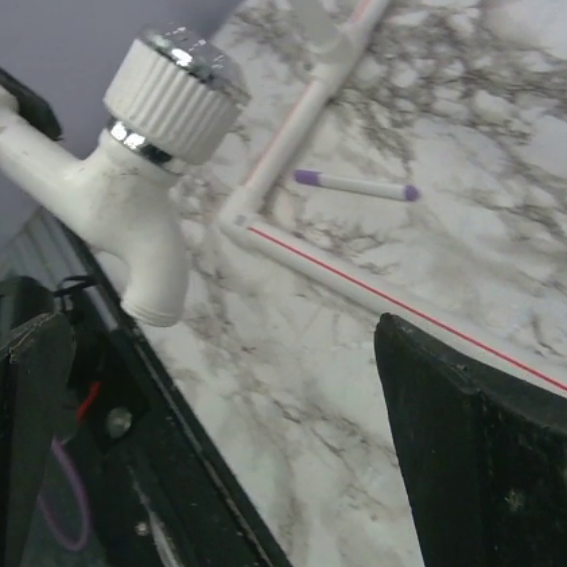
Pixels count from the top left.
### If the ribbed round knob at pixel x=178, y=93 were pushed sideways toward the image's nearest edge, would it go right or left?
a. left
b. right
a

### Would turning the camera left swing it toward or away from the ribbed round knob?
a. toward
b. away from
a

